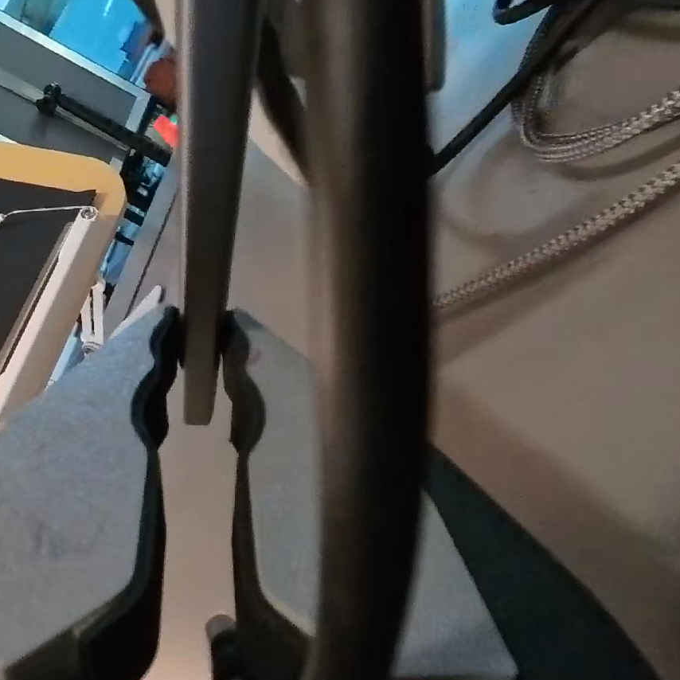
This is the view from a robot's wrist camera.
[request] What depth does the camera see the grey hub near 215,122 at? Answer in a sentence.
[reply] The depth of the grey hub near 215,122 is 0.079 meters.
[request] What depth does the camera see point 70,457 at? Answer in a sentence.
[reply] The depth of point 70,457 is 0.083 meters.
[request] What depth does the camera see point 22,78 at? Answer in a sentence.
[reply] The depth of point 22,78 is 1.002 meters.
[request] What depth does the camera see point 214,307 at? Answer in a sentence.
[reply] The depth of point 214,307 is 0.112 meters.
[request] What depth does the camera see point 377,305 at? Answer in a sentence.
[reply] The depth of point 377,305 is 0.042 meters.
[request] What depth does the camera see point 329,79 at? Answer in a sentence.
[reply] The depth of point 329,79 is 0.041 meters.
